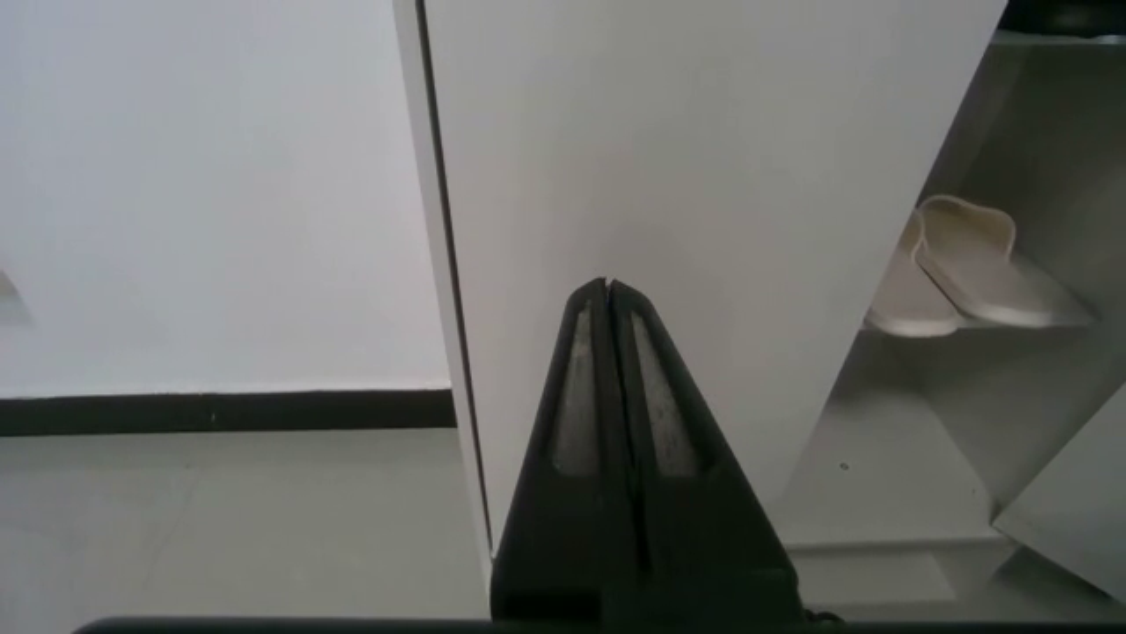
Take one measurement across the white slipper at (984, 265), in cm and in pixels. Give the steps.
True size ≈ 14.4 cm
Endpoints: (931, 197), (1032, 327)
Size in pixels = √((1032 − 931)² + (327 − 197)²) = 165 px
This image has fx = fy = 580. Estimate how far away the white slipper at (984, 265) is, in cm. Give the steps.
Depth = focal length × true size ÷ size in pixels = 580 × 14.4 ÷ 165 = 50.6 cm
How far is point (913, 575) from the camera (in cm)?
67.4
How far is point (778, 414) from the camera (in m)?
0.419
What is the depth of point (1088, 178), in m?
0.484
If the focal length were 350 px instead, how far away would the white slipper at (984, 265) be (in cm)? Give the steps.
Depth = focal length × true size ÷ size in pixels = 350 × 14.4 ÷ 165 = 30.5 cm
